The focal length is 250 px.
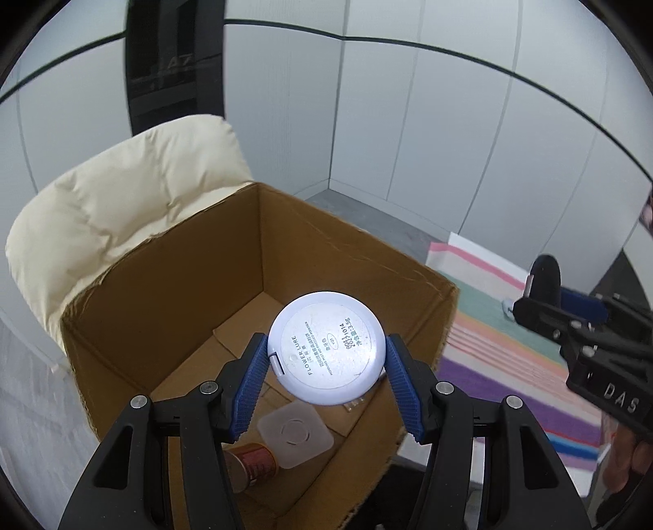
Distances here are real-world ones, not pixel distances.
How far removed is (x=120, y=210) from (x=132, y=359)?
0.827 feet

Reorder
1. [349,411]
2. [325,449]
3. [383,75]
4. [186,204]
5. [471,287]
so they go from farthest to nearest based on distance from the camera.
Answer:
[383,75] > [471,287] > [186,204] > [349,411] > [325,449]

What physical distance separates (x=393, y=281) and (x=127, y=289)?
0.953 ft

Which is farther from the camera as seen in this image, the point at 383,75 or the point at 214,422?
the point at 383,75

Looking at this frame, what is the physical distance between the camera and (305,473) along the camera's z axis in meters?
0.248

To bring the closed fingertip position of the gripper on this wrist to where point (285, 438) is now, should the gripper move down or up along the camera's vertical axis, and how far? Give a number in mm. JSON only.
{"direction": "down", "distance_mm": 168}

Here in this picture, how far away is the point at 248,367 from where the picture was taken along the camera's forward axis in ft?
0.292

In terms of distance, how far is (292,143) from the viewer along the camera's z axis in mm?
1164

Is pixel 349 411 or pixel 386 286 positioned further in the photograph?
pixel 349 411

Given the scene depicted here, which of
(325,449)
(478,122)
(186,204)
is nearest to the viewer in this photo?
(325,449)

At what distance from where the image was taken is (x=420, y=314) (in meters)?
0.272

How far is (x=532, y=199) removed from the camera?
0.852 meters

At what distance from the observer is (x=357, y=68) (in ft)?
3.311

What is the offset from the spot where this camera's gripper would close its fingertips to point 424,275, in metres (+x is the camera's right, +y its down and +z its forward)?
(0.102, -0.034, 0.109)

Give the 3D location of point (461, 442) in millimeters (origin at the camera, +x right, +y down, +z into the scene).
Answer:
(37, 45, 49)

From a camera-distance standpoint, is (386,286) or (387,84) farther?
(387,84)

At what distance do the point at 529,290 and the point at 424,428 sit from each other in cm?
11.5

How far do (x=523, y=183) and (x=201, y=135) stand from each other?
1.279 m

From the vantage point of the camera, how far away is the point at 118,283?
0.190 meters

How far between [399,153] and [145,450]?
4.712ft

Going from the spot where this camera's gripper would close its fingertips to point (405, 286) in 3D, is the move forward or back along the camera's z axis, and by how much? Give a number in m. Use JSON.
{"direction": "forward", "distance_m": 0.132}

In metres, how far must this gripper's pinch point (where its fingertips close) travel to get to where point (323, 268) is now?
0.203

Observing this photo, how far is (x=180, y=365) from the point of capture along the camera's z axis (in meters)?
0.331

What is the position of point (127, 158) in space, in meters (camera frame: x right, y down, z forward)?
(-0.345, -0.206, 0.301)

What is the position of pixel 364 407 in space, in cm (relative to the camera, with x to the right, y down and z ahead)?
(5.8, 19.0, 32.1)

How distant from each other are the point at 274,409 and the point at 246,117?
1.043m

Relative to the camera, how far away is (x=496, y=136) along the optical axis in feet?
2.674
